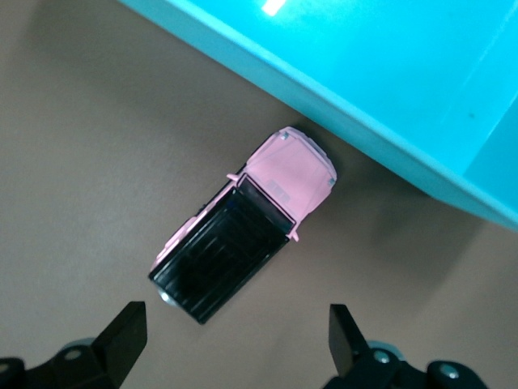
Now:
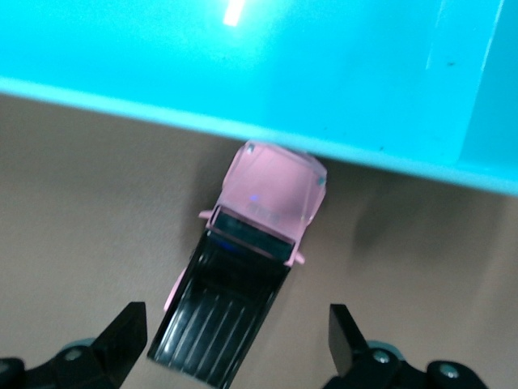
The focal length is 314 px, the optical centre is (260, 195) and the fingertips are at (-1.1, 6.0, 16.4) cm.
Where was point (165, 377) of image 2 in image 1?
[154, 299]
